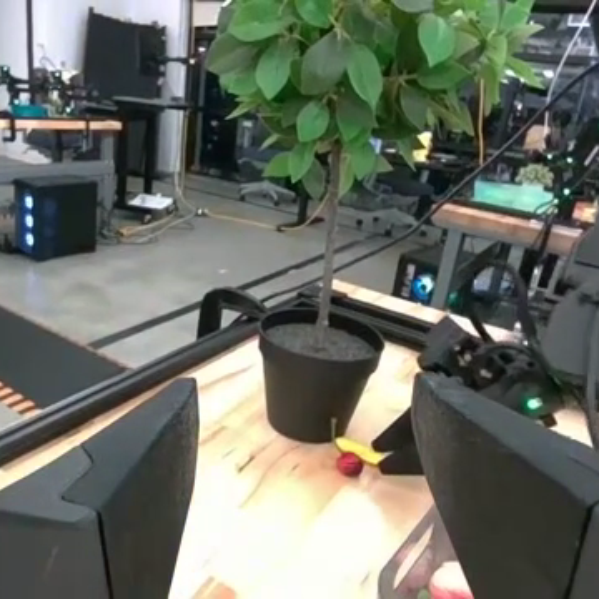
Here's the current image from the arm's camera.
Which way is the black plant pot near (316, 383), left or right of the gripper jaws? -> right
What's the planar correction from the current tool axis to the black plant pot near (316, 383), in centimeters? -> 4.6 cm to the right, 17.7 cm down
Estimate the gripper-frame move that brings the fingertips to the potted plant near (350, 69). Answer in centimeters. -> 5.1 cm to the right, 8.0 cm up, 28.1 cm forward
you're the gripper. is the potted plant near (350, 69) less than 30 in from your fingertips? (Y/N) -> Y
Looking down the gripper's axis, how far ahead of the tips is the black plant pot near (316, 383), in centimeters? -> roughly 33.8 cm
